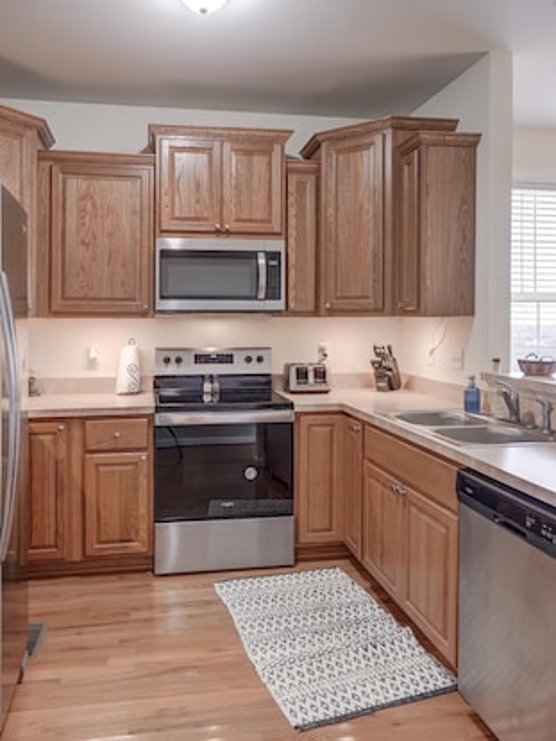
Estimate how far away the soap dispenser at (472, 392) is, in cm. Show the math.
Edge pixels: (472, 375), (472, 414)
Physical size ≈ 18.3 cm
Size in the image = 414 - 375 = 39 px
Focal length ≈ 730 px
Depth = focal length × physical size / size in the image = 730 × 18.3 / 39 = 342.5 cm
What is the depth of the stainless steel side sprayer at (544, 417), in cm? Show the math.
Edge pixels: (543, 397), (548, 433)
Physical size ≈ 14.6 cm
Size in the image = √((548 - 543)² + (433 - 397)²) = 36 px
Depth = focal length × physical size / size in the image = 730 × 14.6 / 36 = 296.1 cm
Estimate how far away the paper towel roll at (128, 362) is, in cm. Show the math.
Edge pixels: (129, 338), (129, 395)
Physical size ≈ 31.6 cm
Size in the image = 395 - 338 = 57 px
Depth = focal length × physical size / size in the image = 730 × 31.6 / 57 = 404.7 cm
